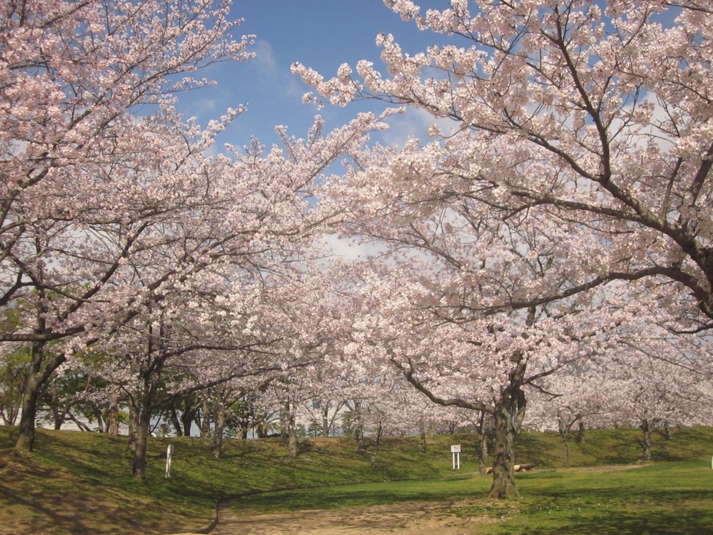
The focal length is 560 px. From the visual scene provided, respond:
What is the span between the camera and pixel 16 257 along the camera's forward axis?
38.8ft

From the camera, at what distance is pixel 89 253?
15492 mm

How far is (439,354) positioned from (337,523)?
5551 millimetres

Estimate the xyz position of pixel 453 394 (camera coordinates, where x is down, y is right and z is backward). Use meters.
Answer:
(7.56, 5.77, -33.56)

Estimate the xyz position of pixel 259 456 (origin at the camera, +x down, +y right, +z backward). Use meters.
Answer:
(13.12, -6.72, -39.06)

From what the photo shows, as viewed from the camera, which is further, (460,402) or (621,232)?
(460,402)

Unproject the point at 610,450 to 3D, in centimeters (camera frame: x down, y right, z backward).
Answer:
(1809, 2517, -5569)

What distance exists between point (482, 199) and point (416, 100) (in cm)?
164

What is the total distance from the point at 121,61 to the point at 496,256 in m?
10.1

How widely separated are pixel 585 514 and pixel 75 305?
1422cm

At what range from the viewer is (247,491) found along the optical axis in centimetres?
2825

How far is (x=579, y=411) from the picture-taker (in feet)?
152

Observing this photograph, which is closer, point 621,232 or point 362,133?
point 621,232

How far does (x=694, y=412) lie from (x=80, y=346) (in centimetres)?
5715

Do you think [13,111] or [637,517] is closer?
[13,111]

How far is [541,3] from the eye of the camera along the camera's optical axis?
636 centimetres

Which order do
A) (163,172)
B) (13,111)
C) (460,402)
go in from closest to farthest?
(13,111) → (163,172) → (460,402)

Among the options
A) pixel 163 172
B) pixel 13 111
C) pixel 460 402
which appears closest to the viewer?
pixel 13 111

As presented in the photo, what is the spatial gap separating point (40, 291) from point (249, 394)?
1933 centimetres

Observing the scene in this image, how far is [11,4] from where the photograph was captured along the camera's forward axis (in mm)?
8297

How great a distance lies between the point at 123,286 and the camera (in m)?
12.4

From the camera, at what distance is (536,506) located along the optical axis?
56.5ft

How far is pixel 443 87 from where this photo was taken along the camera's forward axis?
292 inches
